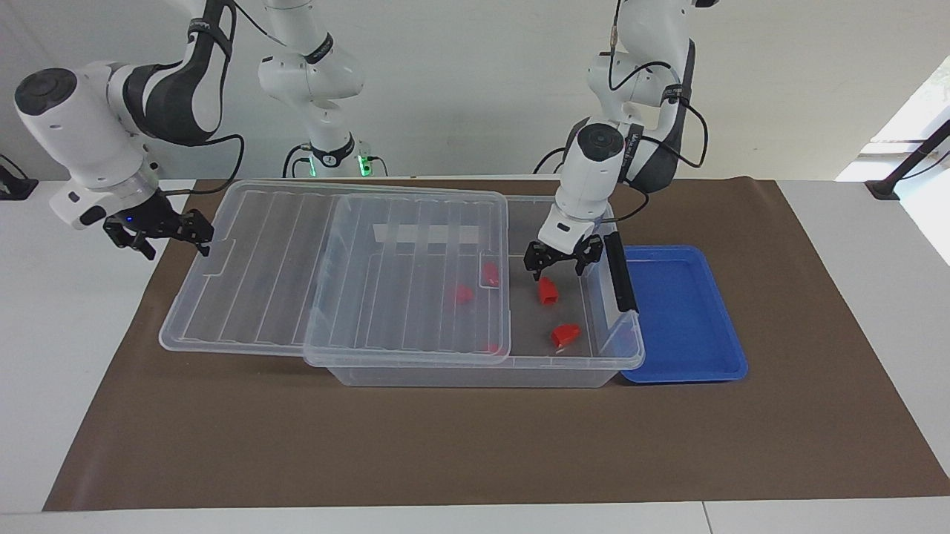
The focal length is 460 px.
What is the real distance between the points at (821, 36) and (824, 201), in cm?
78.6
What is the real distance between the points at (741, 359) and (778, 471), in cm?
20.8
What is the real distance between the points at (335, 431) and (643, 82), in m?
1.045
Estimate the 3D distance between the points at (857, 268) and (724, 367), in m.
0.495
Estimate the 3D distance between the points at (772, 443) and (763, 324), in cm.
26.6
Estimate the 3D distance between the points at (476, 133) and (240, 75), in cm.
89.3
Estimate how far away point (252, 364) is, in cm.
92.4
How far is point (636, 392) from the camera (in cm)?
90.6
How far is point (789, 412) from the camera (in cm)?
88.8
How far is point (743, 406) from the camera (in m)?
0.894
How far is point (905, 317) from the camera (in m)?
1.028
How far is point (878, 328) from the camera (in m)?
1.013
